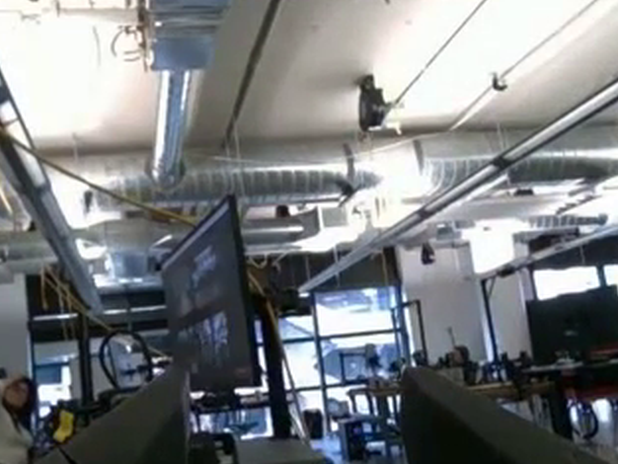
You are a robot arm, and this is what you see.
Along the camera's viewing axis, point (579, 131) is four hundred eighty-four centimetres out.
The real-world distance between point (50, 358) and point (453, 316) is approximately three hundred eighteen centimetres.
Relative to the camera, point (168, 0) sits at a depth of two hundred forty-seven centimetres.
